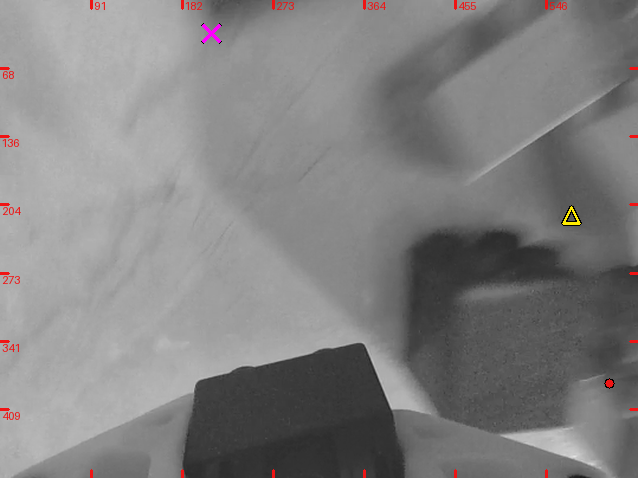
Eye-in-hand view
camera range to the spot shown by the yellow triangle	4.8 inches
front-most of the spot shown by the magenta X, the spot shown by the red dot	the spot shown by the magenta X
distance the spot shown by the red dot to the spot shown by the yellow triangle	1.9 inches
